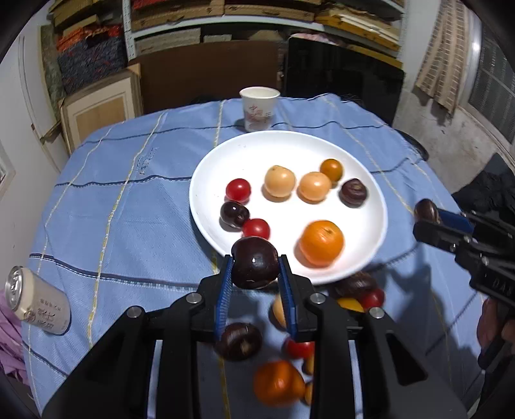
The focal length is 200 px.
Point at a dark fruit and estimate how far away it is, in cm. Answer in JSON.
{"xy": [256, 259], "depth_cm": 10.7}
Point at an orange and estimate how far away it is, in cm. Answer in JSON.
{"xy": [321, 243], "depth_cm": 17.8}
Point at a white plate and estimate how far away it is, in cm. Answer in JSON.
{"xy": [245, 156], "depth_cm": 30.6}
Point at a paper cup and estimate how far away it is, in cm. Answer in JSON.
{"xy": [260, 99], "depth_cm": 30.9}
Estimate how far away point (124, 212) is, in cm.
24.3
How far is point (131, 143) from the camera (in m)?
0.356
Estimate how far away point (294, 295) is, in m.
0.082
